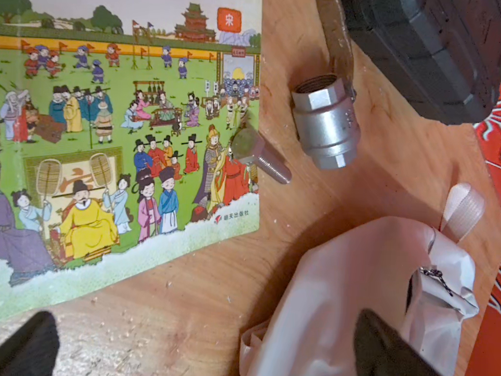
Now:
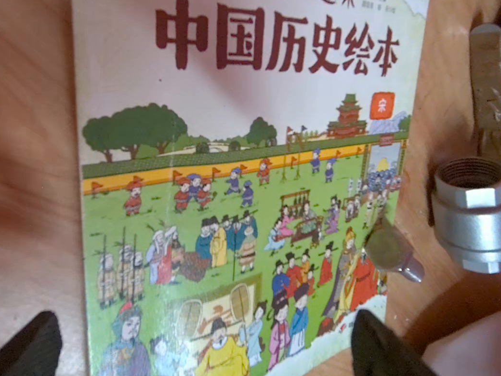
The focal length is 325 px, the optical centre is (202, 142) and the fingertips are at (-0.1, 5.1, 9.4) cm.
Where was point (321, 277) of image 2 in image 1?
[186, 165]
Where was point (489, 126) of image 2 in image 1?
[337, 52]
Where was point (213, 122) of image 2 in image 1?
[56, 3]
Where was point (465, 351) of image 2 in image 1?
[334, 254]
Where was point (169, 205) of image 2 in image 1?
[19, 70]
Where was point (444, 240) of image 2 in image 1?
[306, 147]
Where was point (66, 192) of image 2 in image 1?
out of view
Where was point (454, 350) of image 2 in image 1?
[324, 254]
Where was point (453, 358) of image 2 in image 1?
[323, 261]
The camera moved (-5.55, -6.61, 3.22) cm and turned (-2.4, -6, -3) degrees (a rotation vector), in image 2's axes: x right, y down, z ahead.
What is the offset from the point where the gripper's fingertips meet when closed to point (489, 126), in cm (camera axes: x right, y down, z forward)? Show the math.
Same point in image 1: (337, 52)
Lens distortion: small
Corrected for the turn = (337, 52) rotated by (2.4, 6, 3) degrees = (386, 41)
Disparity in x = 386 - 489 = -103 px
Pixels from centre = 386 - 202 = 184 px
Depth = (focal length · move right - pixels from centre · move ahead) / disparity = (325 · (-5.55) - 184 · 3.22) / (-103) = (-1803.75 - 592.48) / (-103) = -2396.23 / (-103) = 23.3 cm
Right of the camera = (x - centre x) · depth / focal length = (489 - 202) · 23.3 / 325 = 20.6 cm
Down from the camera = (y - centre y) · depth / focal length = (126 - 142) · 23.3 / 325 = -1.1 cm
From the fingertips = (right, down, depth) - fingertips = (20.6, -1.1, 23.3) - (-0.1, 5.1, 9.4) = (20.7, -6.2, 13.9) cm
If I closed now, would that point be between the fingertips? no
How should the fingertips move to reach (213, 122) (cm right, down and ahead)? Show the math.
Same point in image 1: (56, 3)
Lens distortion: small
Corrected for the turn = (56, 3) rotated by (2.4, 6, 3) degrees = (100, -14)
Disparity in y = -14 - 122 = -136 px
Pixels from centre = -14 - 142 = -156 px
Depth = (focal length · move down - pixels from centre · move ahead) / disparity = (325 · (-6.61) - (-156) · 3.22) / (-136) = (-2148.25 - (-502.32)) / (-136) = -1645.93 / (-136) = 12.1 cm
Right of the camera = (x - centre x) · depth / focal length = (213 - 202) · 12.1 / 325 = 0.4 cm
Down from the camera = (y - centre y) · depth / focal length = (122 - 142) · 12.1 / 325 = -0.7 cm
From the fingertips = (right, down, depth) - fingertips = (0.4, -0.7, 12.1) - (-0.1, 5.1, 9.4) = (0.5, -5.8, 2.7) cm
If I closed now, would that point be between the fingertips? no
